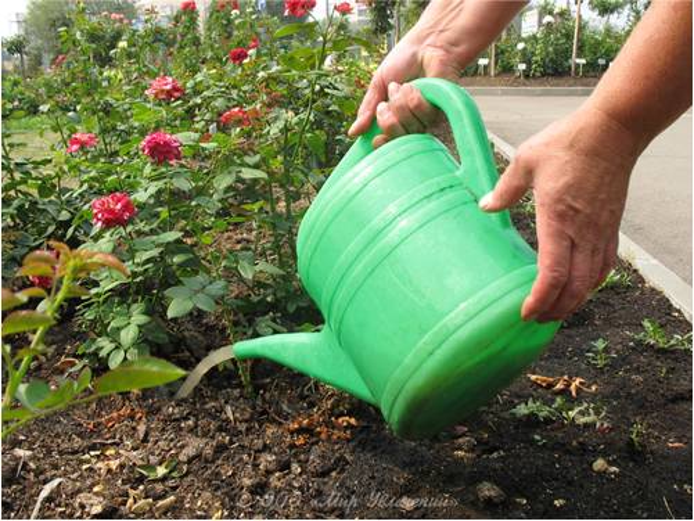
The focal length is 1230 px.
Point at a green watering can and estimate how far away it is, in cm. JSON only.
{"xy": [412, 279], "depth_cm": 109.2}
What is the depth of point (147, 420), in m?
1.394
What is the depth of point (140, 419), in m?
1.398
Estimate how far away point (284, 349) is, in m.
1.275
